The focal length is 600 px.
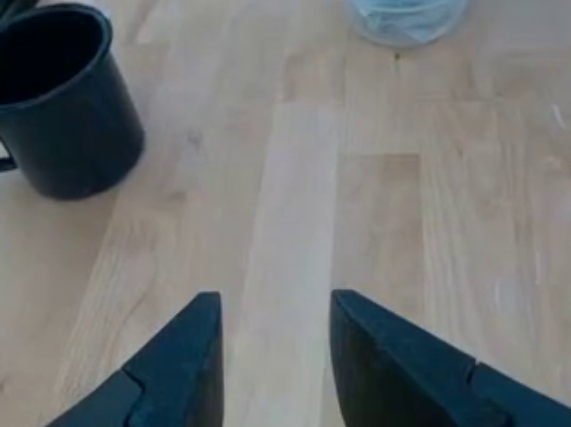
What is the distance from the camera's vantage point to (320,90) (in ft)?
1.355

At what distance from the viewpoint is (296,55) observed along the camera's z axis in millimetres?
440

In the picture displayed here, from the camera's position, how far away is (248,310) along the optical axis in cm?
31.6

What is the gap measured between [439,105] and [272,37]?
143 mm

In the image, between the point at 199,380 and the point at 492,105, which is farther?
the point at 492,105

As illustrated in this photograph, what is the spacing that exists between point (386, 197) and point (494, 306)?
0.282ft

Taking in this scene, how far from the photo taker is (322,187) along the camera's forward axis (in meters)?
0.361

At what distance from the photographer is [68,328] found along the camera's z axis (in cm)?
32.3

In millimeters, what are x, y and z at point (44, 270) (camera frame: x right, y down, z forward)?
(-147, 35, 350)

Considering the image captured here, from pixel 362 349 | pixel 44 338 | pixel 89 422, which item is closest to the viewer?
pixel 89 422

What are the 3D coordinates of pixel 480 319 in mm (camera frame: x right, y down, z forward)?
(92, 51, 298)

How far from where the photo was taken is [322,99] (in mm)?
408

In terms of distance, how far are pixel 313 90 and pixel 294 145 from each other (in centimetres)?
5.1

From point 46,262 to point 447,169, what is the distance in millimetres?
247

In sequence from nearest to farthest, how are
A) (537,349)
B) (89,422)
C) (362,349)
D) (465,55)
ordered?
1. (89,422)
2. (362,349)
3. (537,349)
4. (465,55)

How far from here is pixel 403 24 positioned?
41.0 cm

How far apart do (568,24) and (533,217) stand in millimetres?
166

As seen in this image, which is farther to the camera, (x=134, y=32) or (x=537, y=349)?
(x=134, y=32)

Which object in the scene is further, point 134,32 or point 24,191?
point 134,32

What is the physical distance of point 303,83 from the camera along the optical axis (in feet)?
1.381

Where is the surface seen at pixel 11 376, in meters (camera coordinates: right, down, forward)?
(-0.149, 0.089, 0.309)

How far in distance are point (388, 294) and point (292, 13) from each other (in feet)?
0.856

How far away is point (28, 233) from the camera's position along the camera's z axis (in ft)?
1.214
